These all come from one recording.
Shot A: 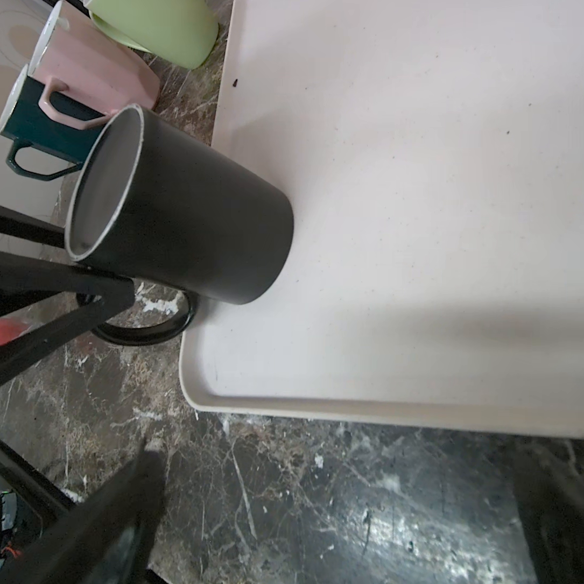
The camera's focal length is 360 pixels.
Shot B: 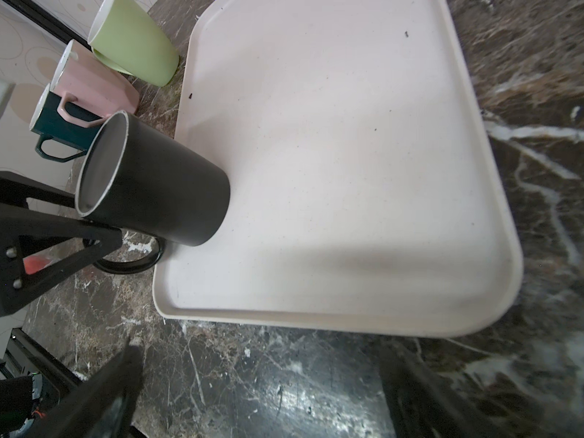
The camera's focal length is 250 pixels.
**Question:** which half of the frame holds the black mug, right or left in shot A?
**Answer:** Left

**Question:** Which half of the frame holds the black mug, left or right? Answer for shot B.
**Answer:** Left

